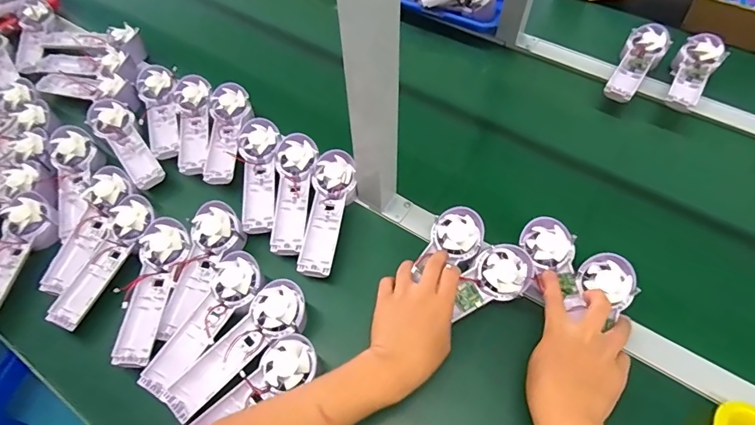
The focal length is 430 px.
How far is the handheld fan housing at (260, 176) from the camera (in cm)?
61.8
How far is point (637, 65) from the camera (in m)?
0.719
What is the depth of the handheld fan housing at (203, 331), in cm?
49.8
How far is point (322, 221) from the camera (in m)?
0.564
